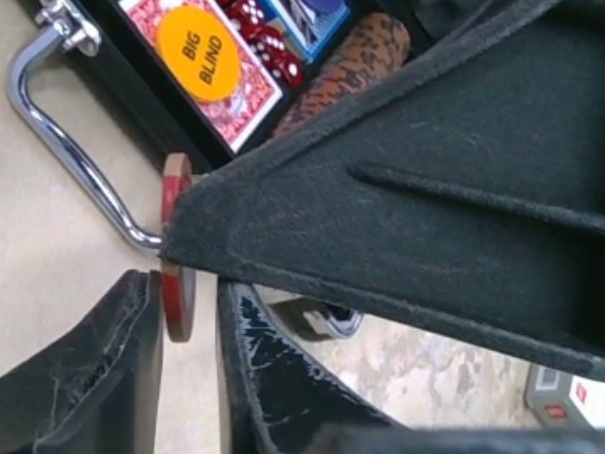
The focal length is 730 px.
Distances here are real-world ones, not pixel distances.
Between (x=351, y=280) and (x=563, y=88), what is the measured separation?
4.9cm

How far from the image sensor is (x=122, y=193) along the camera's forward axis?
326 millimetres

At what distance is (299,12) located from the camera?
40.3cm

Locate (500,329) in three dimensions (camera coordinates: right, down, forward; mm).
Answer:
(32, 17, 127)

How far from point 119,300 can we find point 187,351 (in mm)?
221

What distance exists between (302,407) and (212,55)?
0.282 m

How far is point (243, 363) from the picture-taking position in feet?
0.308

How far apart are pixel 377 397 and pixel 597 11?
329mm

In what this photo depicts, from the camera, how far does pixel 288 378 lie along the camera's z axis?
90 millimetres

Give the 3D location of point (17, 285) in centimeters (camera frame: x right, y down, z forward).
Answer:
(-11.3, 2.3, 28.1)

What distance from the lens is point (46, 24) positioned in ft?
0.947

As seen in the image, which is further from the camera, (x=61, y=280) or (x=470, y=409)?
(x=470, y=409)

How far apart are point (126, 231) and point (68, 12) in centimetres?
9.7

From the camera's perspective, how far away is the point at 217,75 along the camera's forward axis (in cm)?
34.0

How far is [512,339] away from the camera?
125 millimetres

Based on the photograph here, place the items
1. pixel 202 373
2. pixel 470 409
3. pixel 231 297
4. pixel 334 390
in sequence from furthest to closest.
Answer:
pixel 470 409, pixel 202 373, pixel 231 297, pixel 334 390

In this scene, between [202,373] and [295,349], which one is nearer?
[295,349]

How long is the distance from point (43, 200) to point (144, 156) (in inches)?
2.33

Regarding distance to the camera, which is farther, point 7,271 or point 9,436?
point 7,271

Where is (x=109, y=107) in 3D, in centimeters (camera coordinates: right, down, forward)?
(-9.1, -5.6, 33.0)

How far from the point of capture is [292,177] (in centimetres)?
12.9

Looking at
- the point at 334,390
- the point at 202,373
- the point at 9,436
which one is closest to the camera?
the point at 9,436

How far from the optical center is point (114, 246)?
318 millimetres
